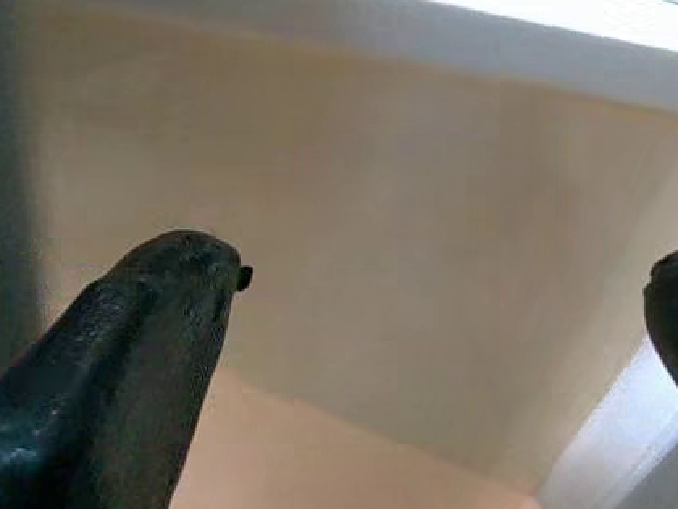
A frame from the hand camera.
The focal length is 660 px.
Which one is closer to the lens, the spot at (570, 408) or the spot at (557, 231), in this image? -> The spot at (557, 231).
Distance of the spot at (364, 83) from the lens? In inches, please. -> 12 inches.
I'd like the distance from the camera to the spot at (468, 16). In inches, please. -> 11 inches.
